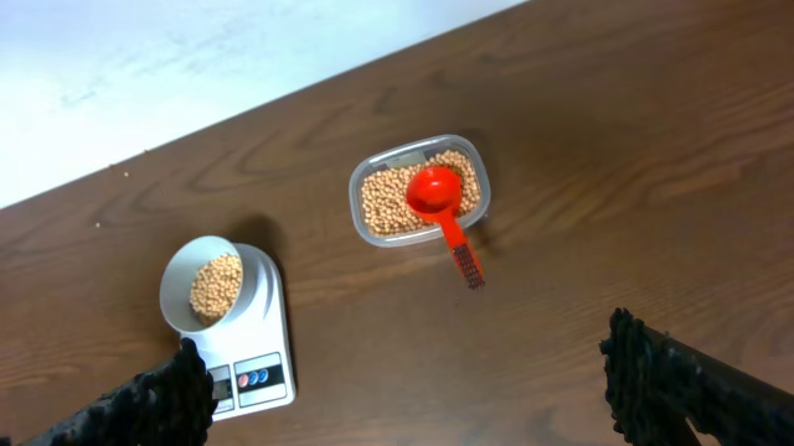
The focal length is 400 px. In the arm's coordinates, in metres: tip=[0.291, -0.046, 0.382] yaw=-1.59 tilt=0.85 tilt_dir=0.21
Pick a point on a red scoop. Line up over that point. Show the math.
Red scoop: at (434, 192)
Going straight down, the gripper lands at: (483, 384)
Gap right in the image ≈ -0.038 m
Gap up in the image ≈ 0.210 m
Image right, in the arm's axes = (cos(yaw), sin(yaw)) = (cos(-1.59), sin(-1.59)) = (-0.019, -1.000)
Image up, in the arm's axes = (-sin(yaw), cos(yaw)) = (1.000, -0.019)
Move = gap right × image right + gap up × image up = -0.038 × (-0.019, -1.000) + 0.210 × (1.000, -0.019) = (0.211, 0.034) m
New position = tip + move = (0.291, -0.046) + (0.211, 0.034) = (0.502, -0.012) m
Length of the move = √(0.211² + 0.034²) = 0.214 m
Already lined up (within 0.02 m)? 0.214 ≥ 0.02, so no
